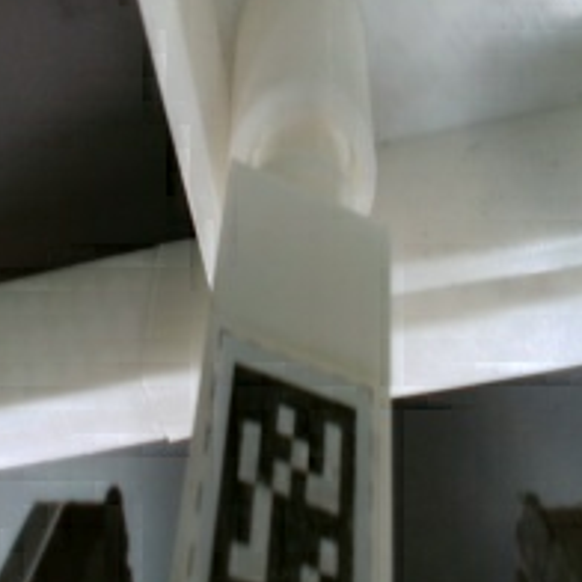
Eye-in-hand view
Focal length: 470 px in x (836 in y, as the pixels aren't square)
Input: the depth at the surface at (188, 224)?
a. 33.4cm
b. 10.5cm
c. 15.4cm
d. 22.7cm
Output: c.
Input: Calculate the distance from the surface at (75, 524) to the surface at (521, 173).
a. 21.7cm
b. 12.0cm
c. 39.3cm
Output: b.
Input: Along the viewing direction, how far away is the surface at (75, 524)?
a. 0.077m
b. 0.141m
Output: a.
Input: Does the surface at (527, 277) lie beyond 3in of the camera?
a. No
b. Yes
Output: b.
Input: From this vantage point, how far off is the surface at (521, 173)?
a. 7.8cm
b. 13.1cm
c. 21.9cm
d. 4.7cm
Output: b.
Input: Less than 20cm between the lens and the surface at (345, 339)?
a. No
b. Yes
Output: b.
